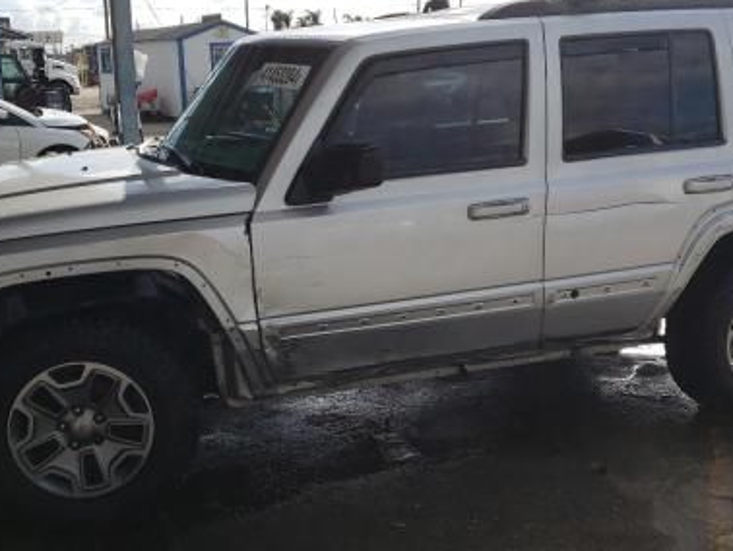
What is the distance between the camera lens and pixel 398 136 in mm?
4088

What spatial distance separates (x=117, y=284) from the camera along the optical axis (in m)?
3.84

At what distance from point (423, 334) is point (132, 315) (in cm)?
122

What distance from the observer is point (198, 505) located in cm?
411

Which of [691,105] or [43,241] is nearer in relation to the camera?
[43,241]

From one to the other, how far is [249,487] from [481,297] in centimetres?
131

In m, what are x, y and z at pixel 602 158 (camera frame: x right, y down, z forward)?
(1.04, -0.52, 4.39)

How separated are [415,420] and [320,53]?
1987 mm

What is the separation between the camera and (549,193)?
168 inches

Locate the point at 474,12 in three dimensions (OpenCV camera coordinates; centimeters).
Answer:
(48, -118, 448)

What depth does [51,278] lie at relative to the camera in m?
3.65

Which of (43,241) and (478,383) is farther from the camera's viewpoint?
(478,383)

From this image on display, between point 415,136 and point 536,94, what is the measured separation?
58 cm

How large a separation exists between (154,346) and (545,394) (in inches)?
95.8

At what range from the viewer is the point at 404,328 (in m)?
4.15

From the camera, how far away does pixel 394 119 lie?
13.4 ft

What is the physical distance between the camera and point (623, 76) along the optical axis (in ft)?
14.6

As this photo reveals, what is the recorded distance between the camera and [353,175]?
3780 mm

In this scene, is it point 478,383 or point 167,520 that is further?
point 478,383

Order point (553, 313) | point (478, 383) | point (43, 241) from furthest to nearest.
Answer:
1. point (478, 383)
2. point (553, 313)
3. point (43, 241)

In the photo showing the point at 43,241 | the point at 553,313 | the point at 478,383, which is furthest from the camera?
the point at 478,383

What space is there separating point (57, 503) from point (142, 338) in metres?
0.72

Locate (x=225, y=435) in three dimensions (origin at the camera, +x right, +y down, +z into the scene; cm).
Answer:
(-71, 81, 492)
